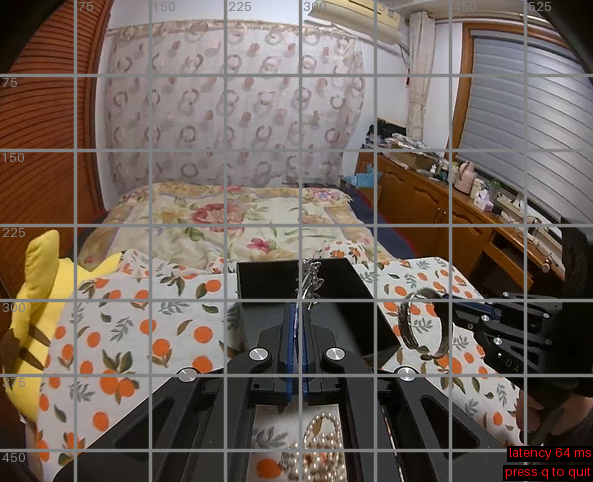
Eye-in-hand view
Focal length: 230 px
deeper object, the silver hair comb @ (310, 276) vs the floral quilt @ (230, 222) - The floral quilt
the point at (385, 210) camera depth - 183 cm
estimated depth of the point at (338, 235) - 99 cm
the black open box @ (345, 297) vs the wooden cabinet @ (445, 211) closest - The black open box
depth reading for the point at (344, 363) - 7 cm
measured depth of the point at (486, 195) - 104 cm
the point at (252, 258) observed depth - 76 cm
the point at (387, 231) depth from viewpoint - 110 cm
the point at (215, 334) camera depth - 22 cm
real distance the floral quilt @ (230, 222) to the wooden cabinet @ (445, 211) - 131 cm
